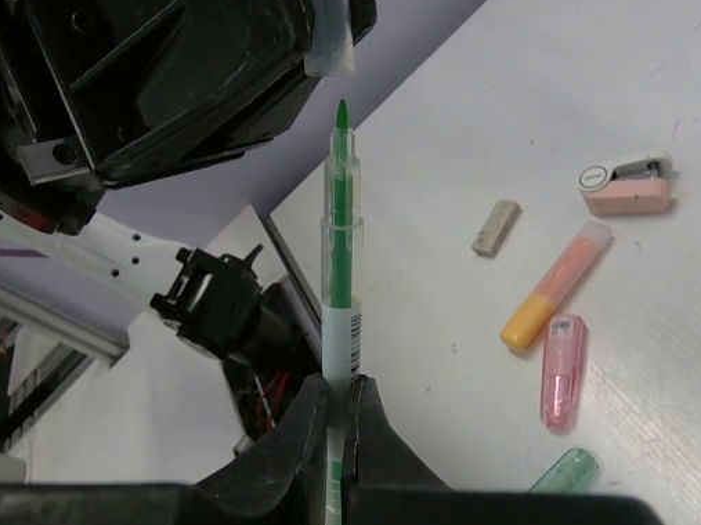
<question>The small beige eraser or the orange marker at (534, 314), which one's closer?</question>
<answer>The orange marker is closer.</answer>
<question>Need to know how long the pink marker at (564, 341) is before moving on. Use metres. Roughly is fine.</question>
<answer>I make the pink marker at (564, 341) about 0.08 metres.</answer>
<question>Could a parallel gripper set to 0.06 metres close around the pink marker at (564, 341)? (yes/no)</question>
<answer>yes</answer>
